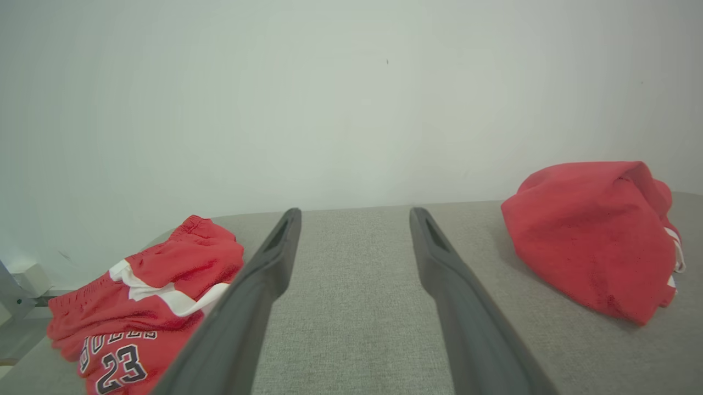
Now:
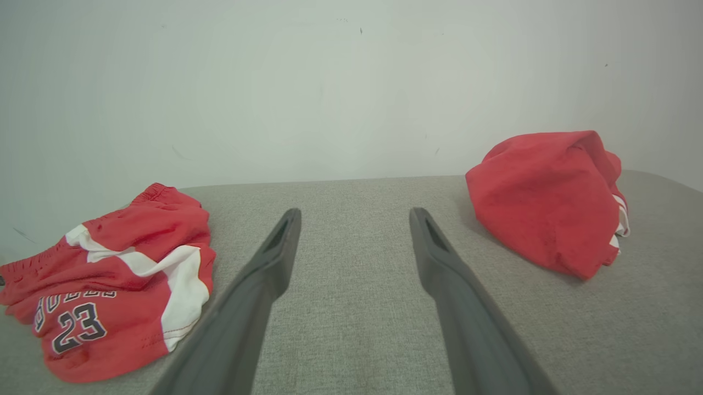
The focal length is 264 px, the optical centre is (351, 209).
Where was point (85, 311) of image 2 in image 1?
[128, 354]
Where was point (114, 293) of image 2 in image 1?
[155, 334]
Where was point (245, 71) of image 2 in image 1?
[275, 105]
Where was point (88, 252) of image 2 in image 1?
[129, 288]
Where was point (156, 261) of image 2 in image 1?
[194, 299]
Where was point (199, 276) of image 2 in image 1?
hidden
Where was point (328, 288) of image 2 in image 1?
[363, 331]
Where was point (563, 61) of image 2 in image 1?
[596, 81]
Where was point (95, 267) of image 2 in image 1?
[137, 306]
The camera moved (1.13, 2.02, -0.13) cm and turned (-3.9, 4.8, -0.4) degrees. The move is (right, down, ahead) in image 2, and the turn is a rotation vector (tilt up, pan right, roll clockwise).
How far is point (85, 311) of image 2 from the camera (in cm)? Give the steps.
In image 1: (128, 354)
Lens distortion: too large to triangulate
Depth ≈ 18.9 cm
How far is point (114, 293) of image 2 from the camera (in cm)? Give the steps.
In image 1: (155, 334)
Lens distortion: too large to triangulate
Depth ≈ 20.7 cm
